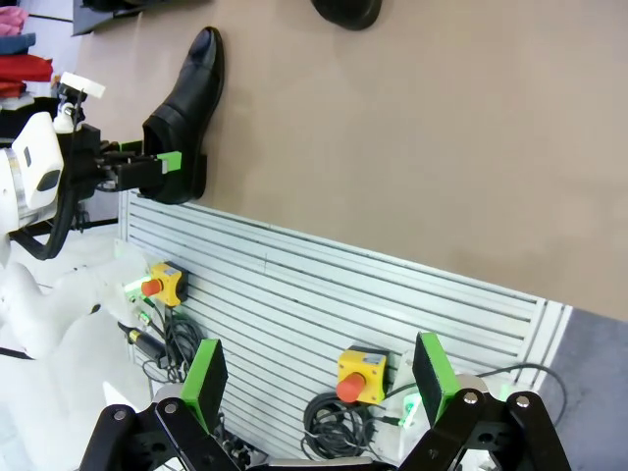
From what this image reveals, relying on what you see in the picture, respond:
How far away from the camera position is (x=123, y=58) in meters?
0.598

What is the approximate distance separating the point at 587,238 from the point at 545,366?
0.261 metres

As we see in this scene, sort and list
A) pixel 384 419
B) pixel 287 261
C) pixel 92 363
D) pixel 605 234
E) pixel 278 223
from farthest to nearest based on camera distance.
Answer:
pixel 92 363
pixel 287 261
pixel 384 419
pixel 278 223
pixel 605 234

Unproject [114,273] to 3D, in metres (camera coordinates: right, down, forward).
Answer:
(-0.483, 0.076, 0.767)

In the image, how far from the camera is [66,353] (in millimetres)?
1221

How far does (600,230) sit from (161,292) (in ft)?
2.683

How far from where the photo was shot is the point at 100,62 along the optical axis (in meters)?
0.643

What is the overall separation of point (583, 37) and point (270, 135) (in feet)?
1.335

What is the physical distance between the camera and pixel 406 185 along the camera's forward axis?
38.4cm

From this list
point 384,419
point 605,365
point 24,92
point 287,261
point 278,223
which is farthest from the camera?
point 24,92

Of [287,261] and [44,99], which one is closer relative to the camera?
[287,261]

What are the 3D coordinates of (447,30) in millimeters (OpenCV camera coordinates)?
(147, -232, 324)

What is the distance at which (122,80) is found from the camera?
60.6 cm

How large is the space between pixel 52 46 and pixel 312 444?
387.0 centimetres

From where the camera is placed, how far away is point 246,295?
0.715m

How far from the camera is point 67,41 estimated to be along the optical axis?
2.301 m

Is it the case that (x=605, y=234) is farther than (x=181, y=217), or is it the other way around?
(x=181, y=217)

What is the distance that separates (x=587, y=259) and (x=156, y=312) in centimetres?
88.1

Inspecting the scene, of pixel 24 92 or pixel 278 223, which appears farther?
pixel 24 92

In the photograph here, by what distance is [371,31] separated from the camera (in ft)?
1.200

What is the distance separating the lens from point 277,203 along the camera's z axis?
1.544ft

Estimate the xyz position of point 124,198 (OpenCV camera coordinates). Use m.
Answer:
(-0.527, -0.120, 0.889)

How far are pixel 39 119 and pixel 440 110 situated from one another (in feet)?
1.346
